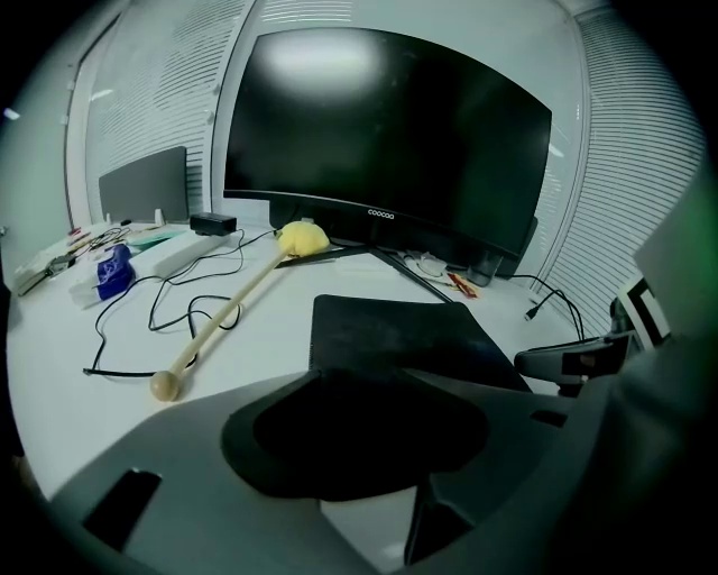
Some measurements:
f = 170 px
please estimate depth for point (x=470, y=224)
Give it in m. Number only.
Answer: 0.255
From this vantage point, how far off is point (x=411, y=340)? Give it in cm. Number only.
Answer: 18.6
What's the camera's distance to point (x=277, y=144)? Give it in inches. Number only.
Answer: 8.4
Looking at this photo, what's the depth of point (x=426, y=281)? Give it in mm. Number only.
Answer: 338
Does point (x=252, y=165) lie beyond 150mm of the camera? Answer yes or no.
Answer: Yes.
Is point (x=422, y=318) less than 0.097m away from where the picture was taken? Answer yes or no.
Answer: No.
